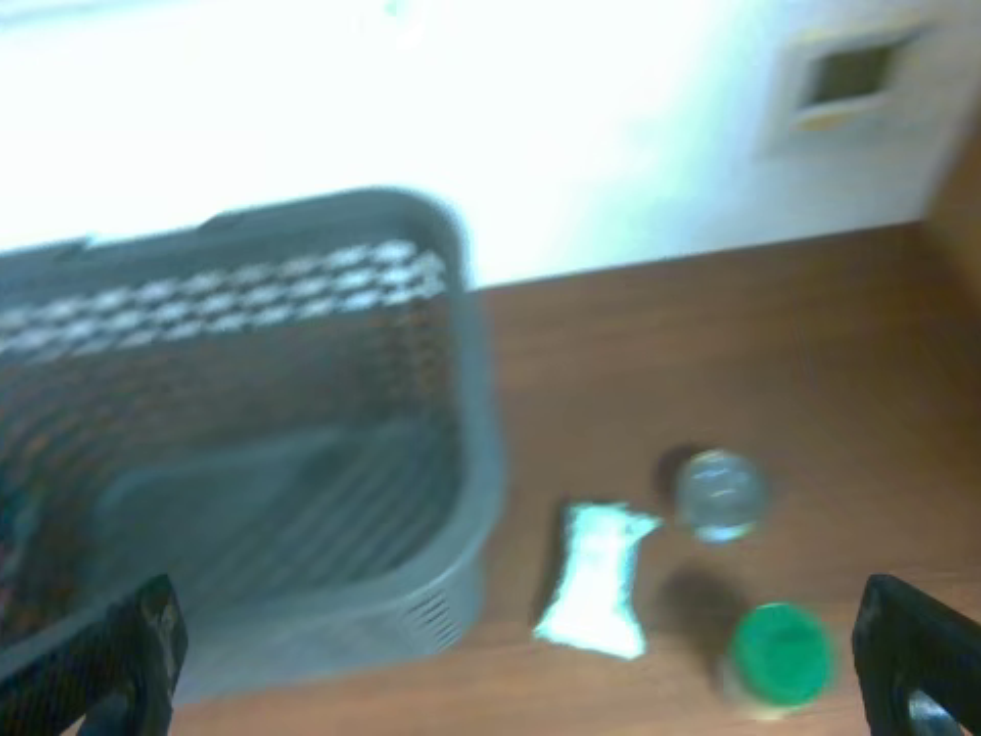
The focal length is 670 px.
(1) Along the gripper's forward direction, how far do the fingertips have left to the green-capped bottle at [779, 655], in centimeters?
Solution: about 26.1 centimeters
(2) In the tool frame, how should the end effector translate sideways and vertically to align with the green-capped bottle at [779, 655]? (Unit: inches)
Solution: 7.0 inches right, 11.8 inches down
